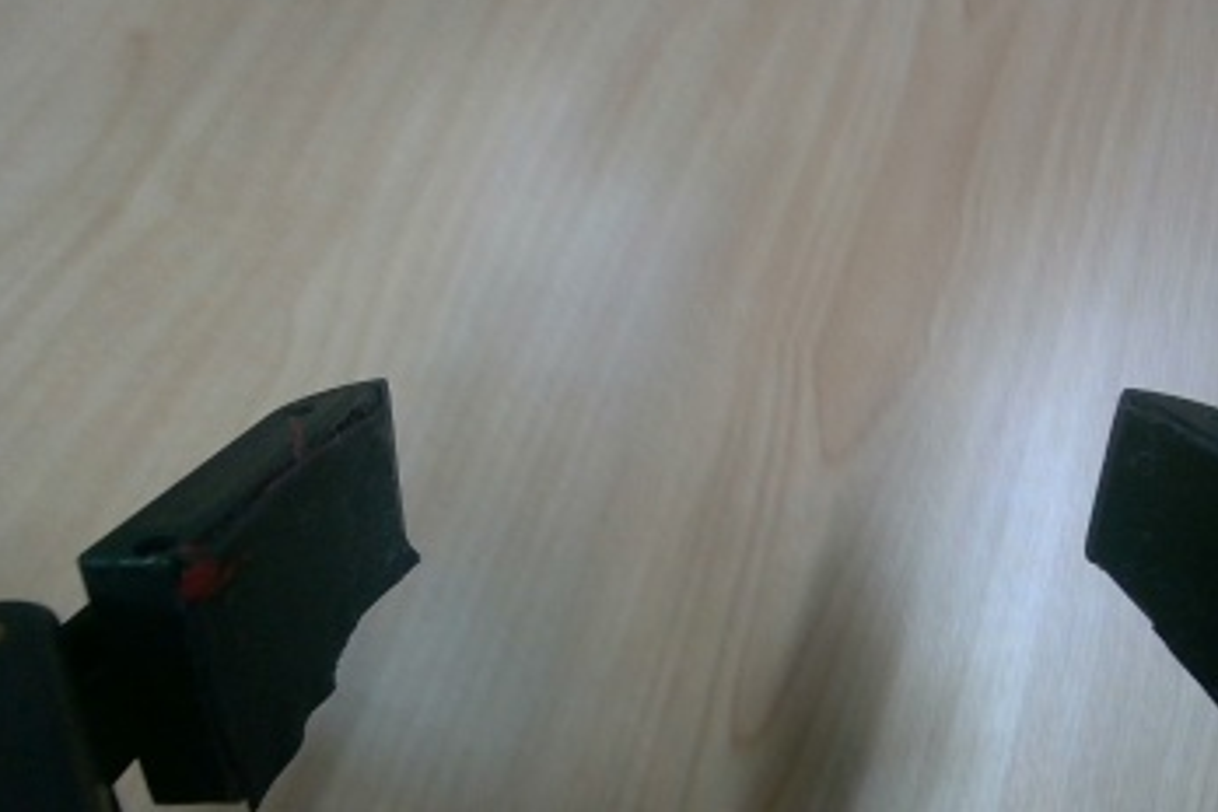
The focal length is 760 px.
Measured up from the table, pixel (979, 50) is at 0.0 inches.
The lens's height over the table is 6.2 inches.
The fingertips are 1.9 inches off the table.
